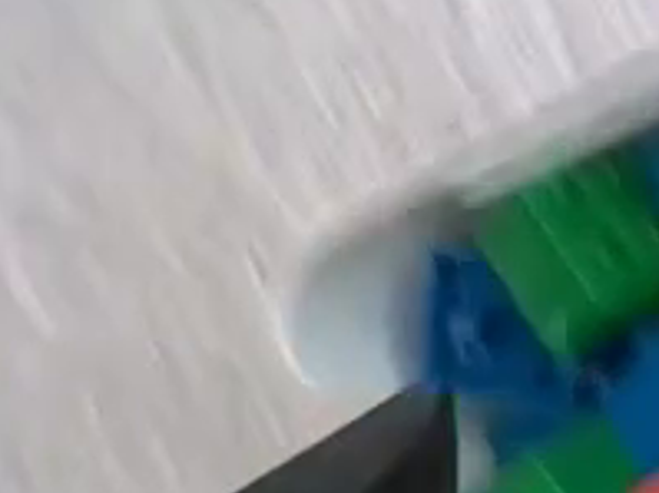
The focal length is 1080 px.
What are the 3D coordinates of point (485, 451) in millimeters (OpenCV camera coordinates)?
(36, 47, 248)

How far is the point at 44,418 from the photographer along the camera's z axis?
0.390 m

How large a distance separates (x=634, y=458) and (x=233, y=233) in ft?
0.479

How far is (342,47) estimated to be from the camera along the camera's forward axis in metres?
0.298

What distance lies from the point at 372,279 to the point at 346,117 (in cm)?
8.0

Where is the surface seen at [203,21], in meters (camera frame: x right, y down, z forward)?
(-0.033, -0.063, 0.323)

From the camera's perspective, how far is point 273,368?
331 millimetres

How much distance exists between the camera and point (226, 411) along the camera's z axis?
1.130ft

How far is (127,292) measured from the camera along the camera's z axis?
359mm

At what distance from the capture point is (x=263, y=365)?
13.10 inches

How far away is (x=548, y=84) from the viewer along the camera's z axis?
0.265 m

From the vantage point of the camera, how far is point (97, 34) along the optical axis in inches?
13.65

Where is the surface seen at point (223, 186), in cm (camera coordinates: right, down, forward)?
(-2.8, -1.7, 33.0)

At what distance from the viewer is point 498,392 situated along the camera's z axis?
0.230 meters

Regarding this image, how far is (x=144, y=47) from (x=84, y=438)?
0.130 metres
